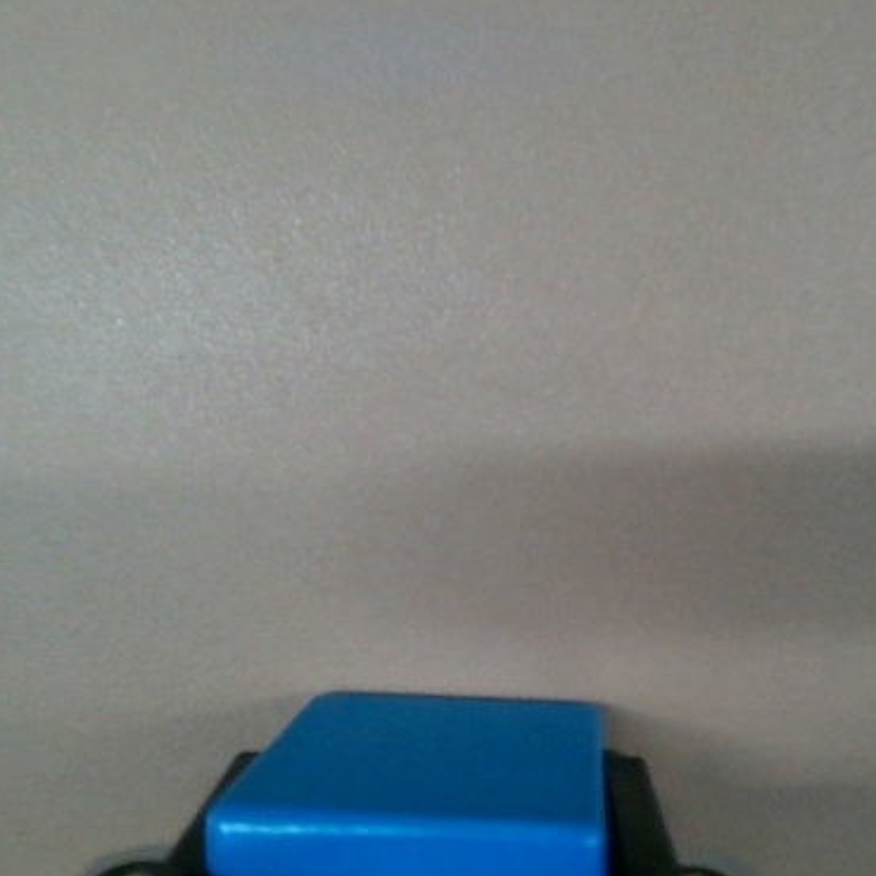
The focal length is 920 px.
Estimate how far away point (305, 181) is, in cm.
15.1
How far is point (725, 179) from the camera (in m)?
0.145
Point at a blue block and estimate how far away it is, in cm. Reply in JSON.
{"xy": [409, 853], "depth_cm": 11.5}
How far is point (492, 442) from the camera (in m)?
0.152
